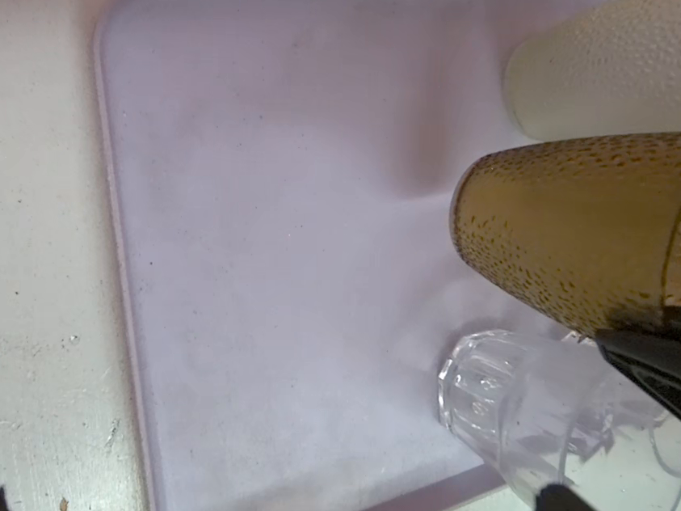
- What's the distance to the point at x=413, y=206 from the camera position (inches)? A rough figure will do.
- 12in.
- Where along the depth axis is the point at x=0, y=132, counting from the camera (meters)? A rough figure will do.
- 0.20m.
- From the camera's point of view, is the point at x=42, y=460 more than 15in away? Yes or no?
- No.
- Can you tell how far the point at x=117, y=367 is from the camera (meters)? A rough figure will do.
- 0.23m.
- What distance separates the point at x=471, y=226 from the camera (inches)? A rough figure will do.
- 10in.
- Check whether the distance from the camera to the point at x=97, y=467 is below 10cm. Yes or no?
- No.
